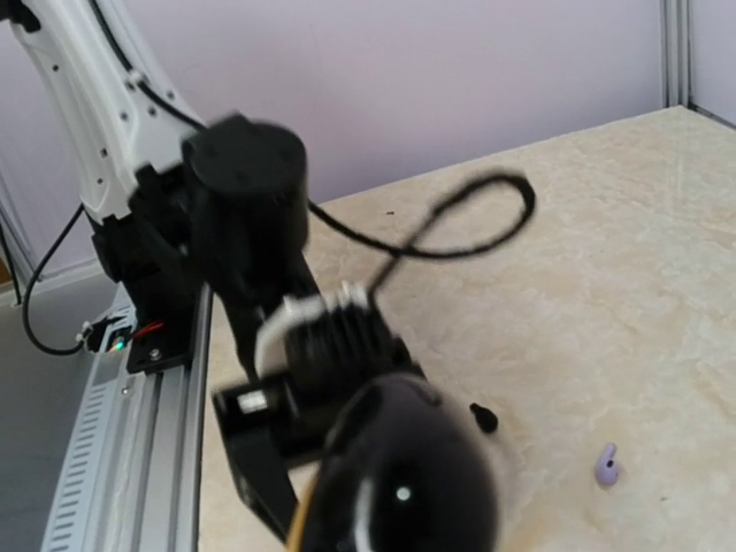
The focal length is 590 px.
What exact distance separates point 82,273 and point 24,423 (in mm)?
301

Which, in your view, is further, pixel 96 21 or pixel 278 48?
pixel 278 48

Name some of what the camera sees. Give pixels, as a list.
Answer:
- black case (397, 483)

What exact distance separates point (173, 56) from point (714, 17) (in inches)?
29.07

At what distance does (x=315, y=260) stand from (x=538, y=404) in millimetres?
328

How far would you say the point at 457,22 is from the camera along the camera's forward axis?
74.5 centimetres

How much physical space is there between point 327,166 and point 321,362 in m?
0.639

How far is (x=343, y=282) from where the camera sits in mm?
611

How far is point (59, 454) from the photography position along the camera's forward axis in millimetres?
477

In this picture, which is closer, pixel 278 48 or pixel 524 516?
pixel 524 516

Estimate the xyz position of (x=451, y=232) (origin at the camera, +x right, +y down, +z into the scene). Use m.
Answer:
(0.098, -0.048, 0.642)

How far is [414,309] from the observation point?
0.541 metres

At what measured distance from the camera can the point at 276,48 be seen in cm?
72.0

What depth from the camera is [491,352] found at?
468 millimetres

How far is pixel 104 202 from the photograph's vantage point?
0.515 meters

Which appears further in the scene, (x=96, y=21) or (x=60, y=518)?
(x=60, y=518)

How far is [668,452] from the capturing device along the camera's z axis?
1.138 ft

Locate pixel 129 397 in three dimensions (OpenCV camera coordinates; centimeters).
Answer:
(-22.0, 11.4, 52.7)
